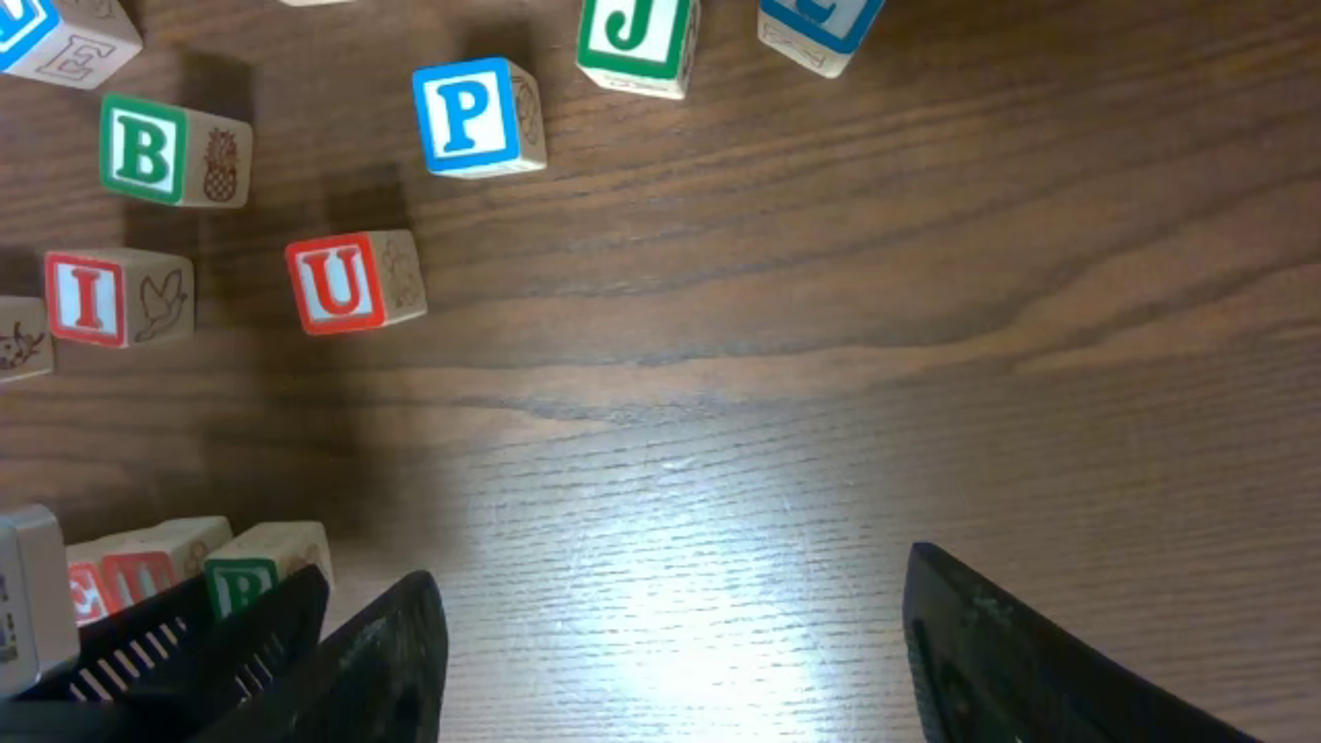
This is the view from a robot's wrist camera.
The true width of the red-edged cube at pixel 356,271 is 4.0 cm.
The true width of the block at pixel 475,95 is 3.6 cm.
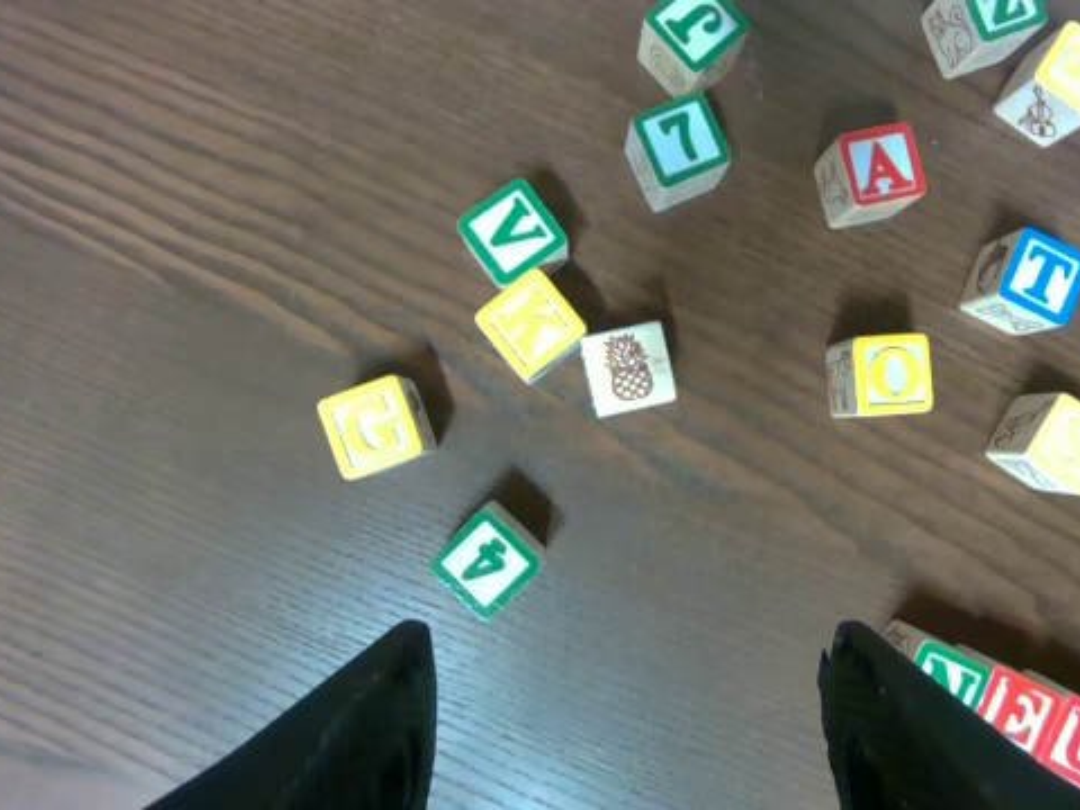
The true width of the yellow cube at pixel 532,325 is 2.9 cm.
